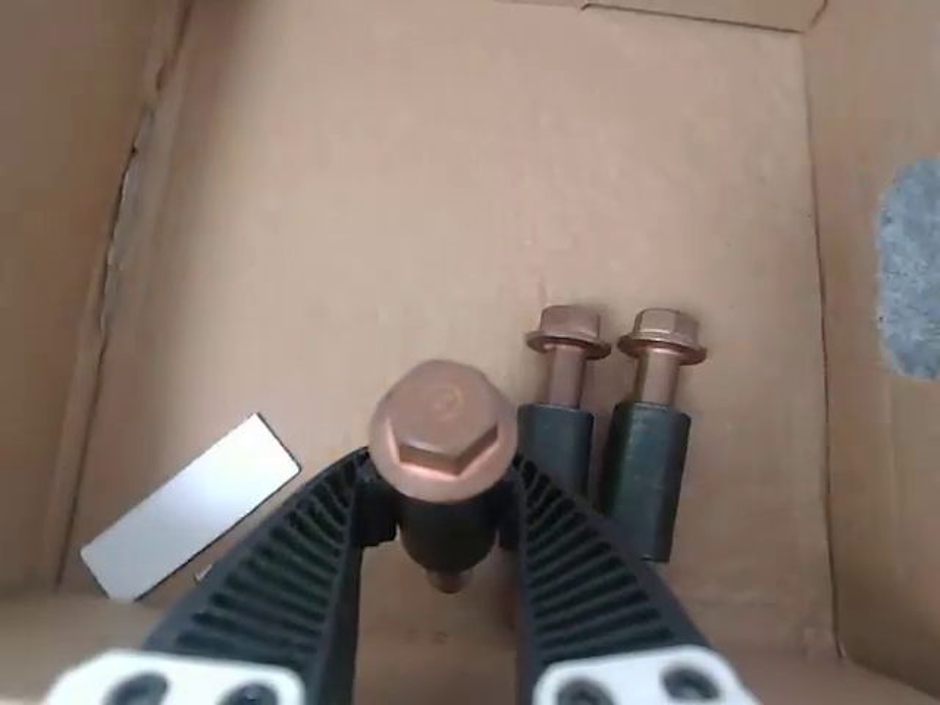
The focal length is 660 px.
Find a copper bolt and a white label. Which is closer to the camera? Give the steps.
Copper bolt: at (441, 429), depth ≈ 9.7 cm
White label: at (190, 508), depth ≈ 15.8 cm
Compare the depths: 9.7 < 15.8
Closer: copper bolt
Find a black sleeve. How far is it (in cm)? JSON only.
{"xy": [441, 539], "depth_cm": 11.7}
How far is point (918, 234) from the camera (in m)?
0.144
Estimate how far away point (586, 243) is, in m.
0.182
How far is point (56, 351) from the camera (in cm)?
15.2
